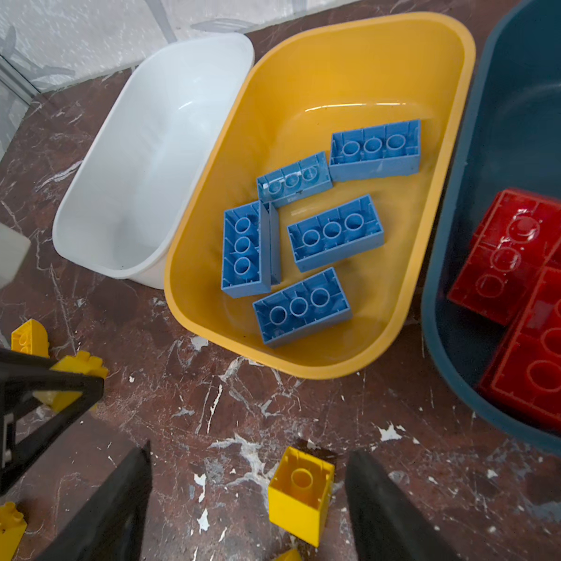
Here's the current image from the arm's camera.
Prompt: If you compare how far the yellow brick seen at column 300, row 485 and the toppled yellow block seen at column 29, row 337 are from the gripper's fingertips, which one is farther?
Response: the toppled yellow block

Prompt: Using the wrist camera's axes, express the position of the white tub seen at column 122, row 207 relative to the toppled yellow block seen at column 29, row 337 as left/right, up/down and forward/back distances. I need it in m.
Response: 0.091 m right, 0.139 m up and 0.027 m forward

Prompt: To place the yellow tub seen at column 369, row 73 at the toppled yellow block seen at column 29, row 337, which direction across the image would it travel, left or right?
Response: left

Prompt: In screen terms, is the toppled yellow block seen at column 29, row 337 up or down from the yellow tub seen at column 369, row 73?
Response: down

